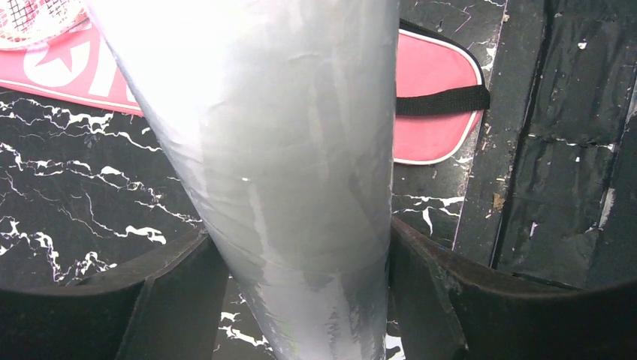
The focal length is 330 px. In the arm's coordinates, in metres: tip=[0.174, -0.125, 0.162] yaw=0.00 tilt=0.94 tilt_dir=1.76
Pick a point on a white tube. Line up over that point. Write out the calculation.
White tube: pixel (259, 75)
Where the gripper would land: (307, 221)
Error right in the picture ≈ 0.017 m (measured in the arm's xy plane; from this camera angle, the point appears left of the landing spot)
Error up in the picture ≈ 0.033 m
Picture right, in the arm's axes = (cos(yaw), sin(yaw)) = (cos(0.00), sin(0.00)) = (1.000, 0.000)
Picture up, in the arm's axes = (-sin(yaw), cos(yaw)) = (0.000, 1.000)
Move = error right · picture right + error up · picture up = 0.017 · (1.000, 0.000) + 0.033 · (0.000, 1.000) = (0.017, 0.033) m
Target = tip + move = (0.174, -0.125) + (0.017, 0.033) = (0.191, -0.092) m
Length of the move = √(0.017² + 0.033²) = 0.037 m
Lined up before the move (within 0.02 m)? 0.037 ≥ 0.02, so no
